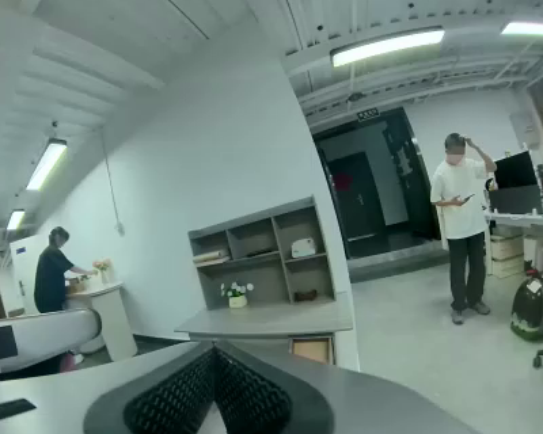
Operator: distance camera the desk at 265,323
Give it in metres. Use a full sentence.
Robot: The camera is separated from the desk at 265,323 by 1.00m.
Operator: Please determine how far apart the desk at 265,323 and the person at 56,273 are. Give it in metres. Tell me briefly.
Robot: Straight-line distance, the desk at 265,323 to the person at 56,273: 2.00m.
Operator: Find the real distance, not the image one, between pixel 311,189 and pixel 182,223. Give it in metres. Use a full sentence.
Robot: The vector from pixel 311,189 to pixel 182,223 has a length of 0.99m.
